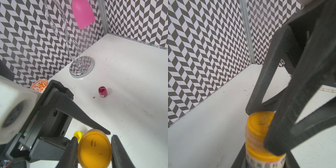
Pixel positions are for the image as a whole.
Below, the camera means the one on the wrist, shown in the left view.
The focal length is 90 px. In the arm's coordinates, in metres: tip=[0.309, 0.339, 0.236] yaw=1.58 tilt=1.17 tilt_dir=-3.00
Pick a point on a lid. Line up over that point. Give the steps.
Lid: pixel (94, 152)
Spot straight below the gripper: (94, 142)
Error right in the image ≈ 0.000 m
Error up in the image ≈ -0.008 m
Image right, in the arm's axes = (cos(yaw), sin(yaw)) = (cos(1.58), sin(1.58)) = (-0.009, 1.000)
Image up, in the arm's axes = (-sin(yaw), cos(yaw)) = (-1.000, -0.009)
Move = error right × image right + error up × image up = 0.000 × (-0.009, 1.000) + (-0.008) × (-1.000, -0.009) = (0.008, 0.000) m
Target = tip + move = (0.309, 0.339) + (0.008, 0.000) = (0.317, 0.339) m
Distance to move = √(0.008² + 0.000²) = 0.008 m
Lined up already (within 0.02 m)? 0.008 < 0.02, so yes
